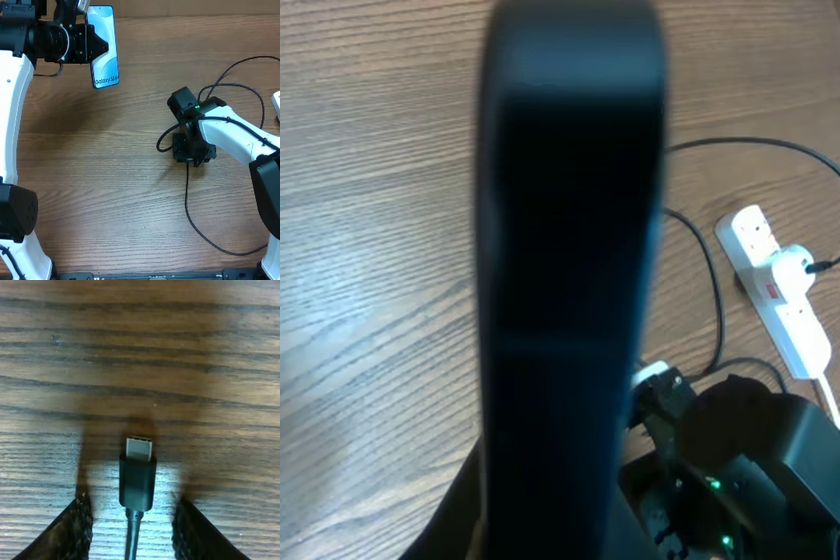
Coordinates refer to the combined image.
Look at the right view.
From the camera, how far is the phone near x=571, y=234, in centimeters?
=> 4.4 cm
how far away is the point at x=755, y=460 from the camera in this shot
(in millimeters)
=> 236 mm
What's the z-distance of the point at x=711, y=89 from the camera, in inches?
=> 24.1 in
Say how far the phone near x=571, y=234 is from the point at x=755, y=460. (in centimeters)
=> 22.7 cm
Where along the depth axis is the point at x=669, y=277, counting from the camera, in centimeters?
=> 51.8 cm
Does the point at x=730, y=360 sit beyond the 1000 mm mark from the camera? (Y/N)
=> N
